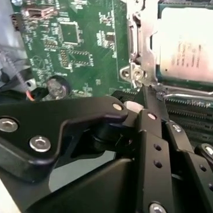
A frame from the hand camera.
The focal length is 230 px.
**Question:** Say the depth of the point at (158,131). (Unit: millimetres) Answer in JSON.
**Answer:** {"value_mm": 106}

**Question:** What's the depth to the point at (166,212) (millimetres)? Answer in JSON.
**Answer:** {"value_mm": 62}

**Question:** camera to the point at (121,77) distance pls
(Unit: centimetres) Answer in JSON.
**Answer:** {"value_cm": 17.6}

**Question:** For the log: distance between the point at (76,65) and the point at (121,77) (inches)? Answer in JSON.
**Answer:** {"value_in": 1.6}

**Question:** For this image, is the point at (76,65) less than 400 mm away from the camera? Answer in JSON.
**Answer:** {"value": true}

